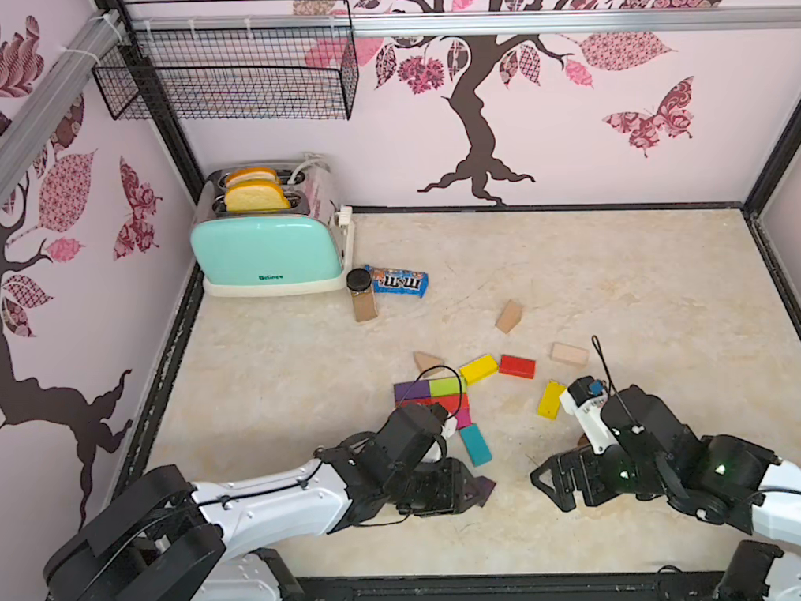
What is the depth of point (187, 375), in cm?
99.1
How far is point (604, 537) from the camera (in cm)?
82.0
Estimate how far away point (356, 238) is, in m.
1.17
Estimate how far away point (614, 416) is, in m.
0.62
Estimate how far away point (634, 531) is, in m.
0.82
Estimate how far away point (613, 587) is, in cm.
78.5
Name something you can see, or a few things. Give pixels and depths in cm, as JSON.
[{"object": "red block", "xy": [511, 366], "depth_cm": 98.5}, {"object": "blue candy bag", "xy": [390, 280], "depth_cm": 110.0}, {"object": "mint green toaster", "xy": [265, 227], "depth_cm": 97.6}]
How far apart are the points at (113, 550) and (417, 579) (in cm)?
45.9
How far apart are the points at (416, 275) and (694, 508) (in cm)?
65.4
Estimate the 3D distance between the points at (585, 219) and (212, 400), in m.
0.80
